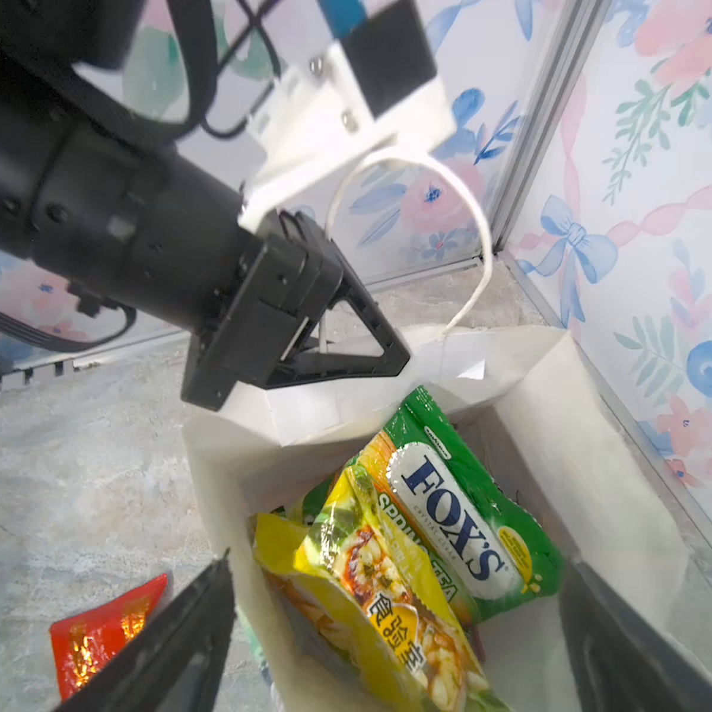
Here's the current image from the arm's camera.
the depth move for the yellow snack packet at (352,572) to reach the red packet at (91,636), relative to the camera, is farther
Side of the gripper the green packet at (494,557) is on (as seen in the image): right
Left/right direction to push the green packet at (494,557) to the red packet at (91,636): left.
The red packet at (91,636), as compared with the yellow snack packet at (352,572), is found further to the left in the image.
